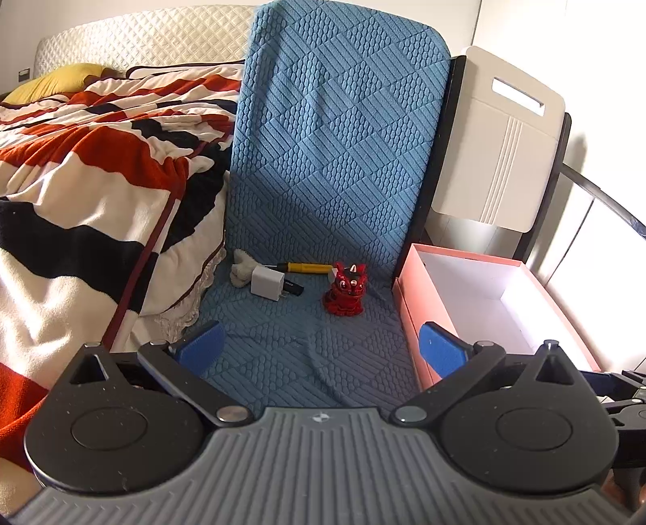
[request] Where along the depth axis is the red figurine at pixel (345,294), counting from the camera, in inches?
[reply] around 20.0 inches
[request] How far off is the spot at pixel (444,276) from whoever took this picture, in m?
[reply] around 0.602 meters
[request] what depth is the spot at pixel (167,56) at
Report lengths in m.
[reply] around 1.087 meters
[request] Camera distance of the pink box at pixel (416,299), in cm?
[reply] around 50.6 centimeters
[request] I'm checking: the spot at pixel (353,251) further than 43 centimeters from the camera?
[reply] yes
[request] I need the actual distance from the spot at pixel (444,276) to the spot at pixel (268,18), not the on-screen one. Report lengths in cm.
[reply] around 60.4 centimeters
